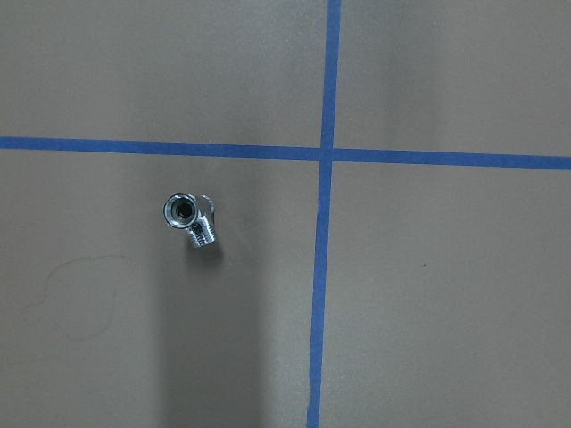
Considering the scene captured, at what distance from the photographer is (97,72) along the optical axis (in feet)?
1.09

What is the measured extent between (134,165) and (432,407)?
31.1 centimetres

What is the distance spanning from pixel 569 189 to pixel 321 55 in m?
0.22

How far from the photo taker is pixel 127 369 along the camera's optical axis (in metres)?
0.34

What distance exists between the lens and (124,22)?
1.083 ft

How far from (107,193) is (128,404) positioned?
0.586ft

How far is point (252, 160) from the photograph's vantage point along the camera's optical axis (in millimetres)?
330

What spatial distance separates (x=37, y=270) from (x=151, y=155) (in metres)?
0.14

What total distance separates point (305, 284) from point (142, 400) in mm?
170

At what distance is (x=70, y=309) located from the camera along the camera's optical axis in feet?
1.13

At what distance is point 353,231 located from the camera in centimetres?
32.8

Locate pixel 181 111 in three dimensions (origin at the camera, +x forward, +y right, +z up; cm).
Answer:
(33.1, -8.4, 8.2)

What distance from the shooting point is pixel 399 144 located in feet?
1.06

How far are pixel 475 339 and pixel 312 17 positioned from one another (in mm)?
285

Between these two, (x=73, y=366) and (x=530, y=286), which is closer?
(x=530, y=286)

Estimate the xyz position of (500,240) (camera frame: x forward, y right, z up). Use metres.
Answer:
(0.322, 0.168, -0.022)

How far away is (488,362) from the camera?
328mm

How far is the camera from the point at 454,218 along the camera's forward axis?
32.3 cm

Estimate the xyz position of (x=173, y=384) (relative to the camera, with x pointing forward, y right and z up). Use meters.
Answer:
(0.343, -0.093, -0.144)
